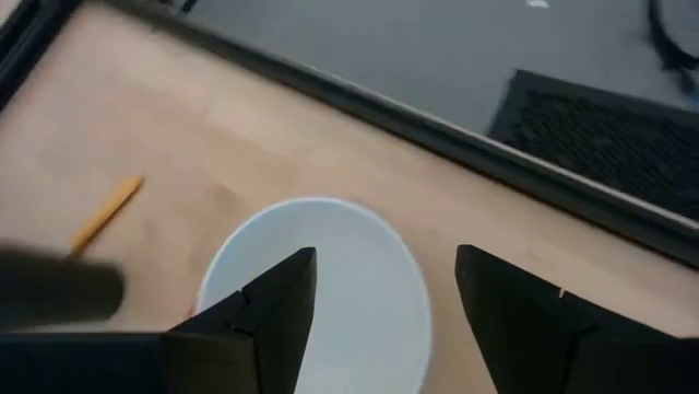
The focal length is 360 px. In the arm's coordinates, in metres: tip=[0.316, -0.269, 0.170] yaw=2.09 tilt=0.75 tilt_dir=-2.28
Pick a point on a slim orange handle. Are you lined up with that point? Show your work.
Slim orange handle: at (107, 213)
Spot straight below the gripper: (432, 296)
Offset right in the picture ≈ -0.320 m
Offset up in the picture ≈ 0.086 m
Picture right, in the arm's axes = (cos(yaw), sin(yaw)) = (cos(2.09), sin(2.09)) = (-0.496, 0.868)
Picture up, in the arm's axes = (-sin(yaw), cos(yaw)) = (-0.868, -0.496)
Move = offset right × picture right + offset up × picture up = -0.320 × (-0.496, 0.868) + 0.086 × (-0.868, -0.496) = (0.084, -0.320) m
Target = tip + move = (0.316, -0.269) + (0.084, -0.320) = (0.400, -0.589) m
Distance to move = √(0.084² + (-0.320)²) = 0.331 m
Lined up (within 0.02 m)? 0.331 ≥ 0.02, so no
